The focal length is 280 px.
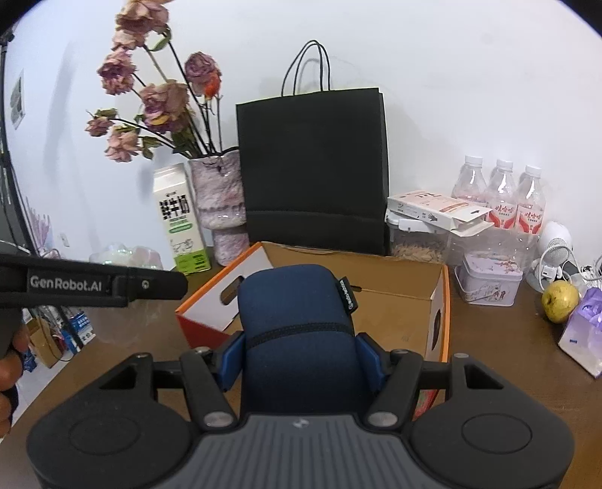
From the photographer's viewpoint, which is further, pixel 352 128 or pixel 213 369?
pixel 352 128

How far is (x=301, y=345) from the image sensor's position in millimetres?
119

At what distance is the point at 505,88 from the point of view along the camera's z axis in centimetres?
30.6

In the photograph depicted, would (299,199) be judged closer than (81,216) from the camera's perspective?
Yes

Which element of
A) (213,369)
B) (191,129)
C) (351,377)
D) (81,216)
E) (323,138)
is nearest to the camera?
(213,369)

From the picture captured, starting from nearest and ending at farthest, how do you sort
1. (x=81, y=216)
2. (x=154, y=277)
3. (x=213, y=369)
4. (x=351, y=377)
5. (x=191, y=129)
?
(x=213, y=369)
(x=351, y=377)
(x=154, y=277)
(x=191, y=129)
(x=81, y=216)

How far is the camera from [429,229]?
390mm

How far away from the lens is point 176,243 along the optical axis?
21.09 inches

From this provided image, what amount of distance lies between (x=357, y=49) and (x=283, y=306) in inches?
19.24

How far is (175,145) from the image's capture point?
0.47 m

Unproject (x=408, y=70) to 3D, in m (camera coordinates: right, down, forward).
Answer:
(0.185, -0.347, 0.366)

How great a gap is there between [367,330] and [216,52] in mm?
631

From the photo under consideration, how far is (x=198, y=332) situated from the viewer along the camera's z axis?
0.33 m

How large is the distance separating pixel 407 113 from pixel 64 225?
1578mm

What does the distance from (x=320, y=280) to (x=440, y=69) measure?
0.46 metres

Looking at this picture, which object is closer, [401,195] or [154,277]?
[154,277]

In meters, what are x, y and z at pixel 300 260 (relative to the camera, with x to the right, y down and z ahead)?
(-0.003, -0.019, 0.490)

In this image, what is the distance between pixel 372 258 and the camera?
1.406 feet

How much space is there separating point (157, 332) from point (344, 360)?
0.40 meters

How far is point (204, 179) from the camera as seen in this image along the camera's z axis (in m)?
0.48

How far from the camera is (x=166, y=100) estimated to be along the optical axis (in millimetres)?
338

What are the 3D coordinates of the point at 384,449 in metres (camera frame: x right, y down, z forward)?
(0.016, 0.035, 0.046)

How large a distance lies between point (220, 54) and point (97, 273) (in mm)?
591
